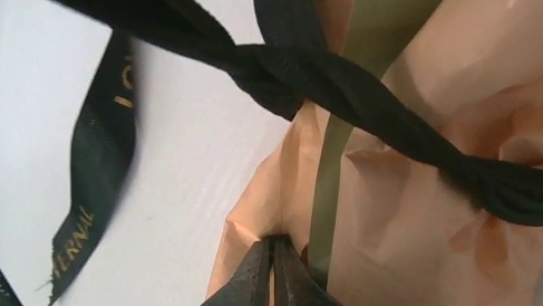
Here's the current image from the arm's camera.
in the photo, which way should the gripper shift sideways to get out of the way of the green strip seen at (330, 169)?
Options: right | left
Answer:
left
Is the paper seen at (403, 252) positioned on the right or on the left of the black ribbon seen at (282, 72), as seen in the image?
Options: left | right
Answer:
right
